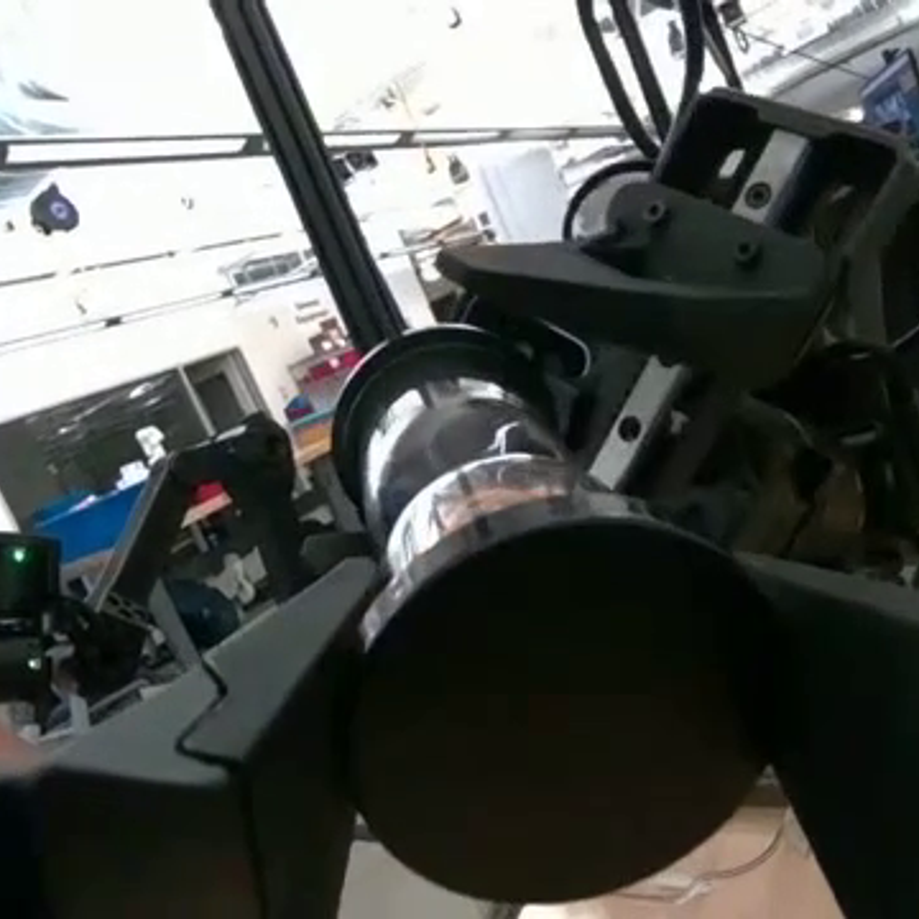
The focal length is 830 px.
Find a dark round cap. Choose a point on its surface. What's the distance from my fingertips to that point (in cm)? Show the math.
Where the fingertips would meet: at (564, 600), depth ≈ 10.9 cm
Dark round cap: at (557, 756), depth ≈ 8.7 cm
Ahead = object depth - fingertip depth = 8.7 - 10.9 = -2.2 cm
Right of the fingertips ≈ -0.3 cm
Down from the fingertips ≈ 1.3 cm
Distance = √(ahead² + right² + down²) = √((-2.2)² + (-0.3)² + 1.3²) = 2.6 cm
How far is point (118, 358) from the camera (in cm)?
504.7
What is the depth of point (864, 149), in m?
0.19
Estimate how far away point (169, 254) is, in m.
5.14
